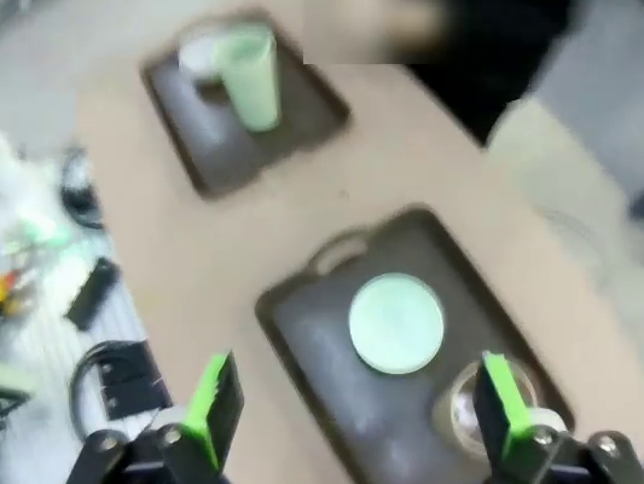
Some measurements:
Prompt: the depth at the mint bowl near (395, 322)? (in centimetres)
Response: About 52.0 cm.

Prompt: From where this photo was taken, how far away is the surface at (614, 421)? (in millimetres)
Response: About 487 mm.

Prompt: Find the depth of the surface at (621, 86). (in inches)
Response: About 62.7 in.

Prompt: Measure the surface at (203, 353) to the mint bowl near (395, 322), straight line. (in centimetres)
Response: About 26.2 cm.

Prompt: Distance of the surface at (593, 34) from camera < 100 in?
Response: Yes.

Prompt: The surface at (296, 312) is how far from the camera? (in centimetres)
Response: About 58.3 cm.

